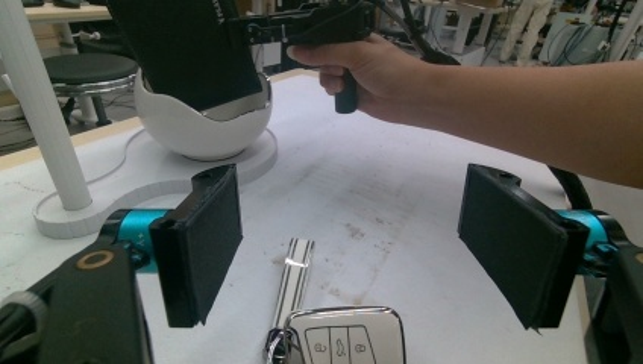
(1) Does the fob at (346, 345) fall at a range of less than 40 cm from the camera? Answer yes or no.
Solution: Yes
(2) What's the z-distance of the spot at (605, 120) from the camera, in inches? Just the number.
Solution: 9.5
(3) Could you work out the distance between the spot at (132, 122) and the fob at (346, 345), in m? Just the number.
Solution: 0.442
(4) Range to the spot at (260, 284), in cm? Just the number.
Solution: 23.3
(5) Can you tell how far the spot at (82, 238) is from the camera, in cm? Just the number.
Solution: 25.5
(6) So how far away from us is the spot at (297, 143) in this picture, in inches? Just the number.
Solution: 16.9
